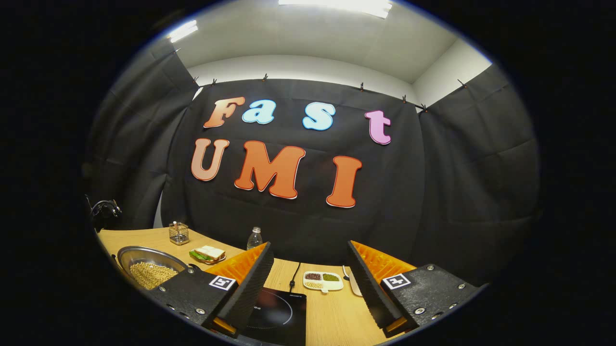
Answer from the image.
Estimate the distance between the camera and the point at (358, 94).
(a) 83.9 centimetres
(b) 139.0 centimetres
(a)
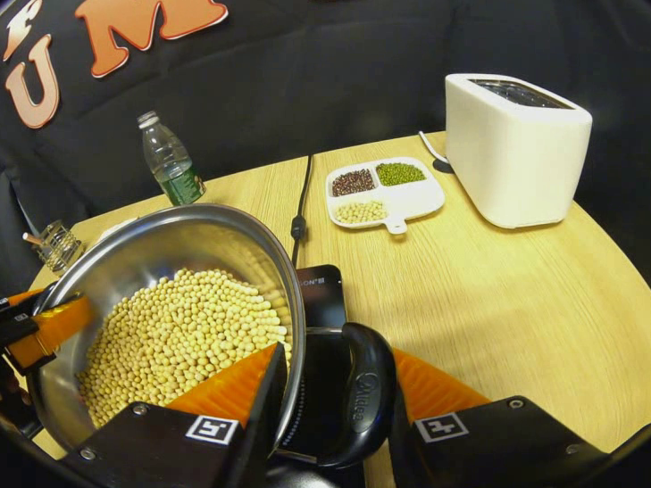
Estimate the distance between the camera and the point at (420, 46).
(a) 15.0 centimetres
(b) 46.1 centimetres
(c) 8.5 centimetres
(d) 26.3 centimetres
(b)
